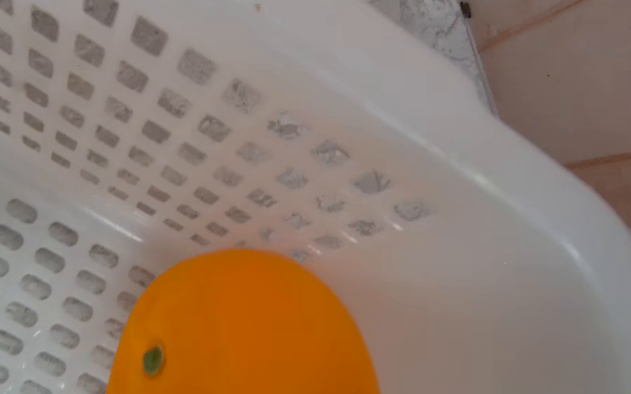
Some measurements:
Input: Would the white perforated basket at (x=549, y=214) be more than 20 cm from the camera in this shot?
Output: Nope
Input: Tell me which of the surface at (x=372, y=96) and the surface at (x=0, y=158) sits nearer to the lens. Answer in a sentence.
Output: In the comparison between the surface at (x=372, y=96) and the surface at (x=0, y=158), the closer to the camera is the surface at (x=372, y=96).
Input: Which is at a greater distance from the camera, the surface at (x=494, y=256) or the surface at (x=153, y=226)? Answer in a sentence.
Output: Looking at the surface at (x=494, y=256) and the surface at (x=153, y=226), the one further back is the surface at (x=153, y=226).
